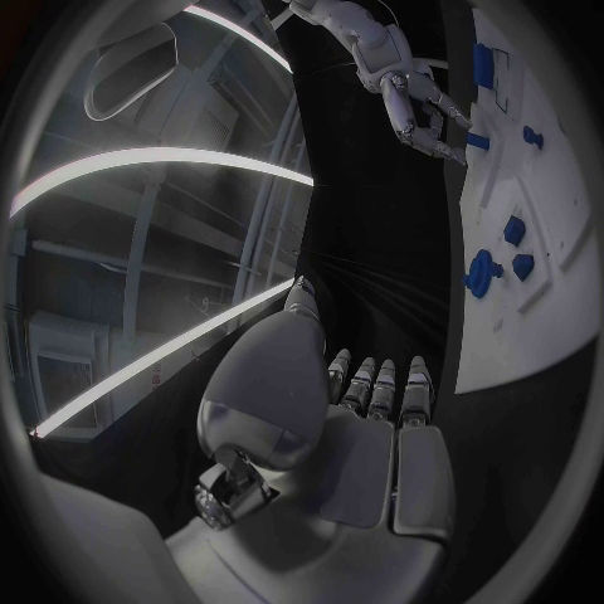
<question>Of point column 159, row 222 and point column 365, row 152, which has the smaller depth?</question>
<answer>Point column 365, row 152.</answer>
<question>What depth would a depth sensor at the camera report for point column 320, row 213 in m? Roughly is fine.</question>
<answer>Roughly 1.5 m.</answer>
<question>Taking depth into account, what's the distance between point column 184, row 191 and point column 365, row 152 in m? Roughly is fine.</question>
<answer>Roughly 2.0 m.</answer>
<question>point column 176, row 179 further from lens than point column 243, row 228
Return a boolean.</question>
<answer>False</answer>
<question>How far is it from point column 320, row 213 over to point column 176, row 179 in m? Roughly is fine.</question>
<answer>Roughly 1.7 m.</answer>
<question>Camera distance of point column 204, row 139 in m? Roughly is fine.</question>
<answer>Roughly 1.4 m.</answer>
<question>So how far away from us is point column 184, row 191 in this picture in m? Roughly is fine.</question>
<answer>Roughly 1.6 m.</answer>
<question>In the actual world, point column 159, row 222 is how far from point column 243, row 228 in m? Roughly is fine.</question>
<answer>Roughly 1.3 m.</answer>
